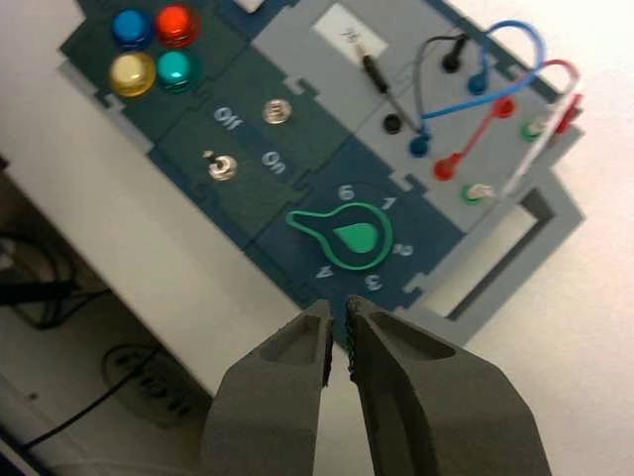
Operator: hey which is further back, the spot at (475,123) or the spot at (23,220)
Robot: the spot at (23,220)
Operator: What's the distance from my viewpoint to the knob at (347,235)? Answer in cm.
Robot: 25.7 centimetres
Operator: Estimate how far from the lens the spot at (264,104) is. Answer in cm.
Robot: 29.0 centimetres
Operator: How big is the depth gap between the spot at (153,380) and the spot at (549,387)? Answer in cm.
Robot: 32.1 centimetres
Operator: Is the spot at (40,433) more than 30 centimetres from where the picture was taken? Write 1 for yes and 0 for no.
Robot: 1
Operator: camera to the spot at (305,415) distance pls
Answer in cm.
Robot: 7.1 centimetres
